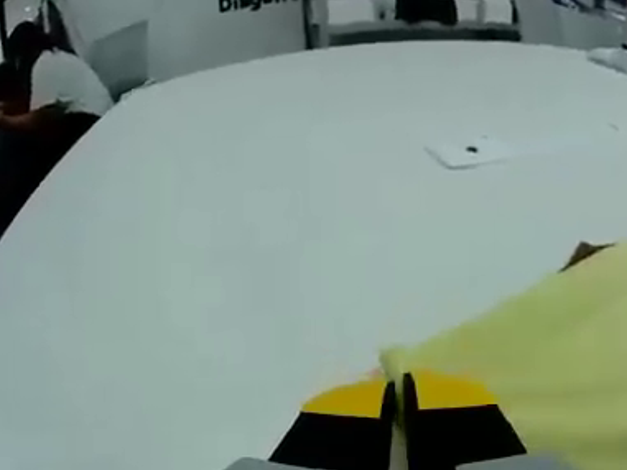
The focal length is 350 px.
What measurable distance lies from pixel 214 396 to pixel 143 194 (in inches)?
8.18

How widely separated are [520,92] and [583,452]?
450mm

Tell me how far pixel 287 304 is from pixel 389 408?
0.085 metres

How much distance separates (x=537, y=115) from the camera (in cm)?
31.1

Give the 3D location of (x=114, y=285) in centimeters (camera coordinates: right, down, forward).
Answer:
(-12.8, 3.2, 19.5)

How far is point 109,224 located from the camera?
252 millimetres

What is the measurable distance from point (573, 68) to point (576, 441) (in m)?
0.774

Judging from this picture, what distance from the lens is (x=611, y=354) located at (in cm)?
9.9

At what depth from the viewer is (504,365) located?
0.110 metres

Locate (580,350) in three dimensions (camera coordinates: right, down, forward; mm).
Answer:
(105, 50, 106)

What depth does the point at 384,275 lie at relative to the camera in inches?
6.74

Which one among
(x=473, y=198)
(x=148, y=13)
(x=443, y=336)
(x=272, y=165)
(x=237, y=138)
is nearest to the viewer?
(x=443, y=336)

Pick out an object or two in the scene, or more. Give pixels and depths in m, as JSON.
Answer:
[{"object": "flat white sheet", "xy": [473, 150], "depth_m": 0.260}, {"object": "white table", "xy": [234, 253], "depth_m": 0.201}]

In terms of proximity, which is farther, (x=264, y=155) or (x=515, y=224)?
(x=264, y=155)

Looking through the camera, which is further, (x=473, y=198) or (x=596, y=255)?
(x=473, y=198)

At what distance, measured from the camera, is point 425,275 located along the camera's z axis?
0.543 feet

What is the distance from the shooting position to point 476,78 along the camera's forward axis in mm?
442

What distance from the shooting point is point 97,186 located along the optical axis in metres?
0.316
